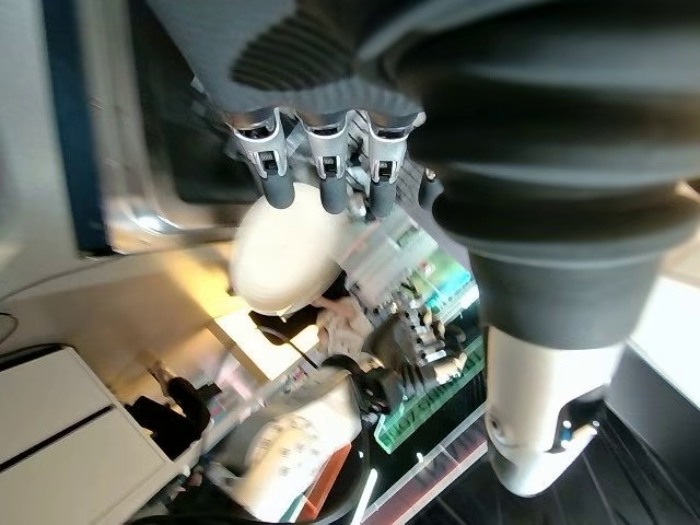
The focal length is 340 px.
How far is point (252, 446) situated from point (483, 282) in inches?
11.13

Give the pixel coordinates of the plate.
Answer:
[281,258]

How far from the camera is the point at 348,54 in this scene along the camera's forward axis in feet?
0.21

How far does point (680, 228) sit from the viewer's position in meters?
0.06

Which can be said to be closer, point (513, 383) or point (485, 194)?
point (485, 194)

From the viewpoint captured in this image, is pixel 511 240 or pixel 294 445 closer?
pixel 511 240

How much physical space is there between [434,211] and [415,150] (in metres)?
0.02

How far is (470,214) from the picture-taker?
0.07m

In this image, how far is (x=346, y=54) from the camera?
0.06 m

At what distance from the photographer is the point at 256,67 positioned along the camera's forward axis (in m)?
0.07

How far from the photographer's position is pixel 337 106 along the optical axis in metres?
0.08

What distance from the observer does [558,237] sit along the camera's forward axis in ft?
0.21

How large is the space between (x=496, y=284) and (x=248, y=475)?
0.29 meters

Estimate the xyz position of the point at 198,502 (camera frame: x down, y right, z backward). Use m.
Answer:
(0.179, -0.130, -0.278)

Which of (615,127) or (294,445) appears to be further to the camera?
(294,445)

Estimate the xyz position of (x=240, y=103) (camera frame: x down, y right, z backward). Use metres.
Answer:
(-0.046, -0.030, -0.087)

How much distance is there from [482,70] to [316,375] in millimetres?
316

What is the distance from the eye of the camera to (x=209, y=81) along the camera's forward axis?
8.0cm
